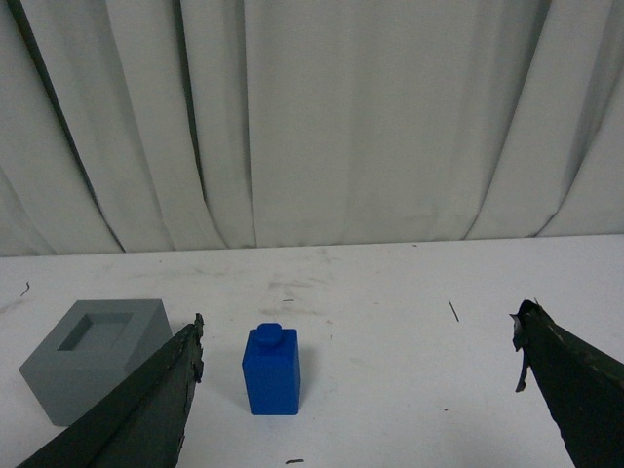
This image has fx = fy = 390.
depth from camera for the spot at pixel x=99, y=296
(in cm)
51.9 cm
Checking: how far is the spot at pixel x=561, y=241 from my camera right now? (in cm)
60.2 cm
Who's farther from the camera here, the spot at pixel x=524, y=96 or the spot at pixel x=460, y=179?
The spot at pixel x=460, y=179
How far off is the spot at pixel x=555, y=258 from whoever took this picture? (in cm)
56.4 cm
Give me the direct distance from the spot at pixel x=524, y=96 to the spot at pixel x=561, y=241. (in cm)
26.0 cm
